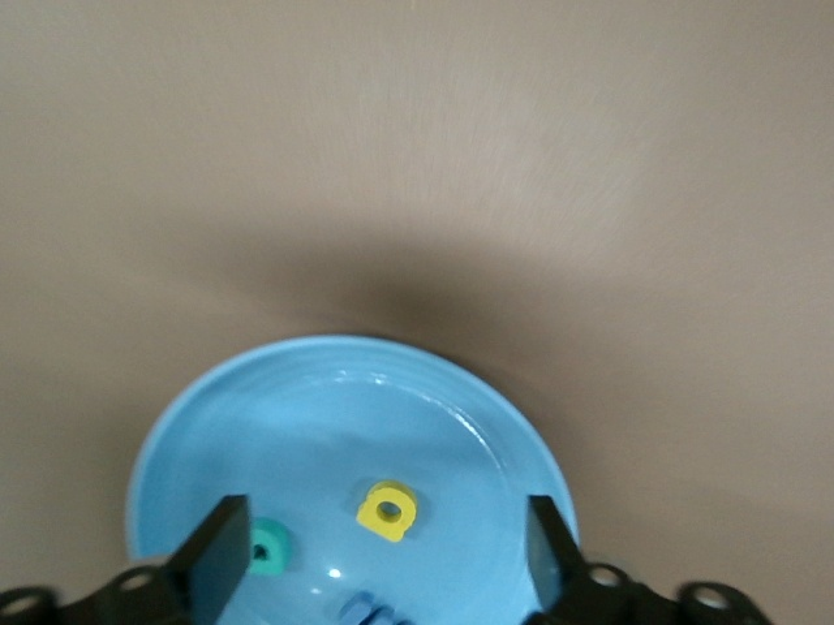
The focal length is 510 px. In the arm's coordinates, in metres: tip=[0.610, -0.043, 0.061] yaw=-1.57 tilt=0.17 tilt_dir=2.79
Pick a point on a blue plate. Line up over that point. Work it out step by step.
Blue plate: pixel (302, 422)
Going straight down, the gripper lands at: (406, 422)
Offset right in the picture ≈ -0.048 m
Offset up in the picture ≈ -0.001 m
Picture right, in the arm's axes = (cos(yaw), sin(yaw)) = (cos(-1.57), sin(-1.57)) = (0.001, -1.000)
Picture up, in the arm's axes = (-sin(yaw), cos(yaw)) = (1.000, 0.001)
Move = offset right · picture right + offset up · picture up = -0.048 · (0.001, -1.000) + (-0.001) · (1.000, 0.001) = (-0.001, 0.048) m
Target = tip + move = (0.610, -0.043) + (-0.001, 0.048) = (0.609, 0.005) m
Distance to move = √((-0.001)² + 0.048²) = 0.048 m
Lined up to begin with (within 0.02 m)? 0.048 ≥ 0.02, so no
